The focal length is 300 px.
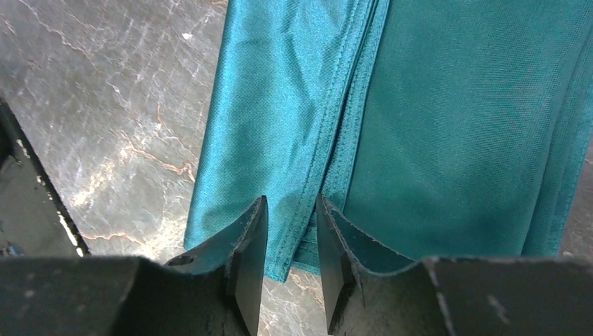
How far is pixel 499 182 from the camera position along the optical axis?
0.413 ft

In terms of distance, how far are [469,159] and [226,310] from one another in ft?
0.383

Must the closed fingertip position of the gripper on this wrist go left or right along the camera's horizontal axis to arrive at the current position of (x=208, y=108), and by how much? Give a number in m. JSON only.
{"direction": "left", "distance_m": 0.050}

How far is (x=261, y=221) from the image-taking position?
11.6 cm

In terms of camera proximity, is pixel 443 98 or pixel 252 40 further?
pixel 252 40

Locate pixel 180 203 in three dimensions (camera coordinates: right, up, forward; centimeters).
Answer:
(-7.3, -2.2, 19.2)

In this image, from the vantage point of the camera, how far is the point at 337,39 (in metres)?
0.146

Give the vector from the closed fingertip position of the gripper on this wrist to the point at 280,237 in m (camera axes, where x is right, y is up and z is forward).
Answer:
(-0.006, -0.020, 0.011)

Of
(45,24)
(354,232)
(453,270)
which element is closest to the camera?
(453,270)

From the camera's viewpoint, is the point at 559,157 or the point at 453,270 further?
the point at 559,157

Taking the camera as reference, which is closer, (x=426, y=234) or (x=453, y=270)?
(x=453, y=270)

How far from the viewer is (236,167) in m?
0.168

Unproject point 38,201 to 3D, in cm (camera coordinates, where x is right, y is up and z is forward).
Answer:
(-20.2, -2.6, 23.6)

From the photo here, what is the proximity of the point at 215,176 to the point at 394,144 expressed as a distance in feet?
0.321

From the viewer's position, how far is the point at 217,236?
0.095m

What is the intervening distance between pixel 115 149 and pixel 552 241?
0.249 metres

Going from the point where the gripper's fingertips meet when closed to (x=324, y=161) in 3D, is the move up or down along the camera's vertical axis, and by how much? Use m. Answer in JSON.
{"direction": "up", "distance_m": 0.021}

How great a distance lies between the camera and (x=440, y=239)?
0.136 meters

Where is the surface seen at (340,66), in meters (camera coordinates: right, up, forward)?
(0.022, 0.049, 0.146)

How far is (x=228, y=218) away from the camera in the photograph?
0.173 meters

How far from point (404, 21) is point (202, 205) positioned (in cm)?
14.3

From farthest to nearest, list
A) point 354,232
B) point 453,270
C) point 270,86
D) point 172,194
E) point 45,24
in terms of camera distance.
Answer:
point 45,24, point 172,194, point 270,86, point 354,232, point 453,270

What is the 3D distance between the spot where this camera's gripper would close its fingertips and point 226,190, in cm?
4.3

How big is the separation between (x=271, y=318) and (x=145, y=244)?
0.099 meters

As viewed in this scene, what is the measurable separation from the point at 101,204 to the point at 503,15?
0.259 m

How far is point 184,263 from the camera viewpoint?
71 mm

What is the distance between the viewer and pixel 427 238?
139 mm
